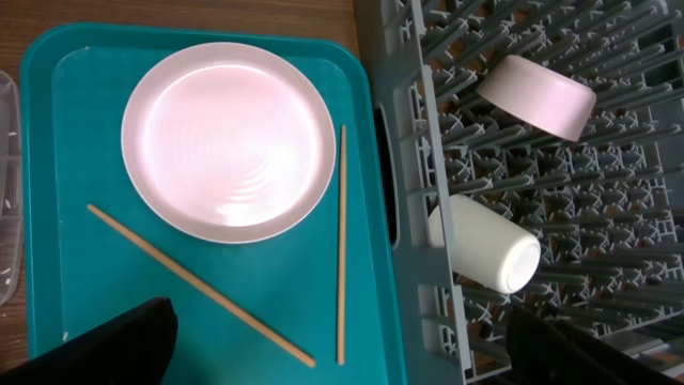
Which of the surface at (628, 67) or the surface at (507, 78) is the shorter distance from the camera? The surface at (507, 78)
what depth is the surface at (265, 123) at 34.3 cm
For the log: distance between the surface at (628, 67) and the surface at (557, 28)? 13.9 cm
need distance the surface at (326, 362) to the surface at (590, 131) 46.2 cm
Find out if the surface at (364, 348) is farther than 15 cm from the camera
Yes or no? Yes
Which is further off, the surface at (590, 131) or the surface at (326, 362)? The surface at (590, 131)
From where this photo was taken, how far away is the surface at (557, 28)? 45.9 cm
